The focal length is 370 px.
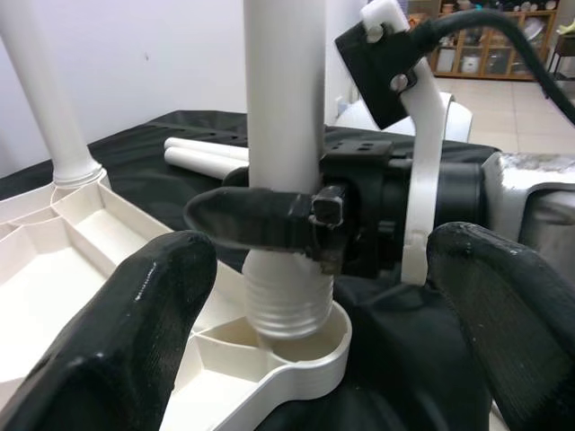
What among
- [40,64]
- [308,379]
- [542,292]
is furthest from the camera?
[40,64]

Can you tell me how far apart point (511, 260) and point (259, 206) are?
0.324 feet

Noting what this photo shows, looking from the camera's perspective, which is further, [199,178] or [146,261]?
[199,178]

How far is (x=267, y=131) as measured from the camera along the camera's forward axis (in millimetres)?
163

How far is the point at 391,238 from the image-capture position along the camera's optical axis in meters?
0.156

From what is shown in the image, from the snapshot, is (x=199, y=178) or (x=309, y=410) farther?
(x=199, y=178)

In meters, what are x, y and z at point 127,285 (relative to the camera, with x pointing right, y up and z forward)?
(-0.029, -0.013, 0.065)

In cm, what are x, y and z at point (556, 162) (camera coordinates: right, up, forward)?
(10.6, 2.1, 14.5)

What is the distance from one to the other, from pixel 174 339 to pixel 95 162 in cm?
41.1

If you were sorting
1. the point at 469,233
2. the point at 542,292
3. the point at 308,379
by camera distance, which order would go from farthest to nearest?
the point at 308,379 → the point at 469,233 → the point at 542,292

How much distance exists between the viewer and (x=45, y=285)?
0.298 meters

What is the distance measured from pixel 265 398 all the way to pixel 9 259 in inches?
10.43

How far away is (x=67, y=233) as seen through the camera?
343mm

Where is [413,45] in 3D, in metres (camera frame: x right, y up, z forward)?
(0.045, 0.063, 0.134)

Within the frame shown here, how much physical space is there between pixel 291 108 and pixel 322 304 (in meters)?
0.104

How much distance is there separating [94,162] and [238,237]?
1.111 ft

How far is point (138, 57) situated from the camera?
698 mm

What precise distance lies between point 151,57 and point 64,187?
0.427 m

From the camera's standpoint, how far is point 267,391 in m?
0.180

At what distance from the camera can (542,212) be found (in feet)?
0.459

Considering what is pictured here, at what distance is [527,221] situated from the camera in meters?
0.144

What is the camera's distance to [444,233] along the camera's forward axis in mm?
93

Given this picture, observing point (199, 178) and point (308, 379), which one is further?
point (199, 178)
